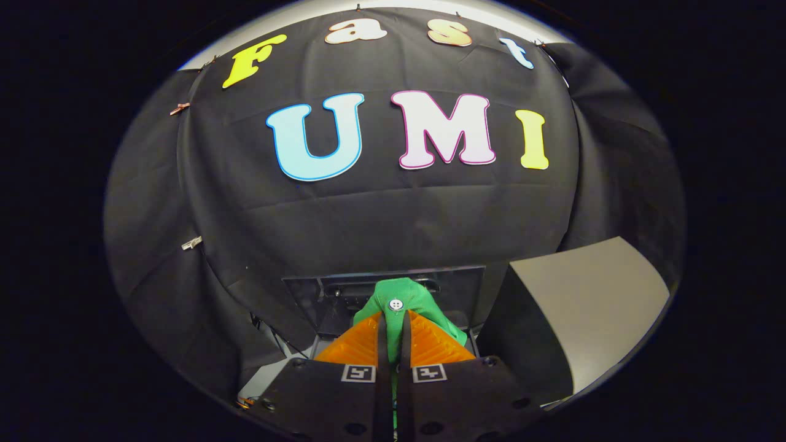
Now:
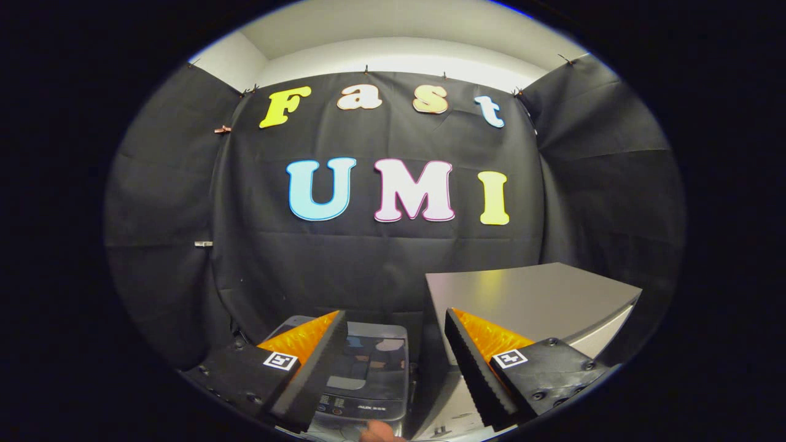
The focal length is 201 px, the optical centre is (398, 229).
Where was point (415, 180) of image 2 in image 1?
[447, 116]
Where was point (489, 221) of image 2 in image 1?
[530, 165]
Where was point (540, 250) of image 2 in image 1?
[574, 199]
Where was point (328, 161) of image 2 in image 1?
[323, 101]
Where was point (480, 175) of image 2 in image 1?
[518, 114]
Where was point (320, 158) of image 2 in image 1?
[311, 100]
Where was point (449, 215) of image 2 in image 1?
[490, 157]
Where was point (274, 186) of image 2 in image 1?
[254, 148]
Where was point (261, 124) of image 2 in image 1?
[225, 84]
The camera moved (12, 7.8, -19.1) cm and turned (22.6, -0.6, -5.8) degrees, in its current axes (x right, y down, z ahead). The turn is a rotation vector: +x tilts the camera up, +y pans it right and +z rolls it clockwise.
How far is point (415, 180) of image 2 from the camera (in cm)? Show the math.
Match in image 1: (447, 116)
Lens distortion: too large to triangulate
Depth ≈ 85.1 cm
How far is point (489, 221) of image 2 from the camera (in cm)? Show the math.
Match in image 1: (530, 165)
Lens distortion: too large to triangulate
Depth ≈ 89.2 cm
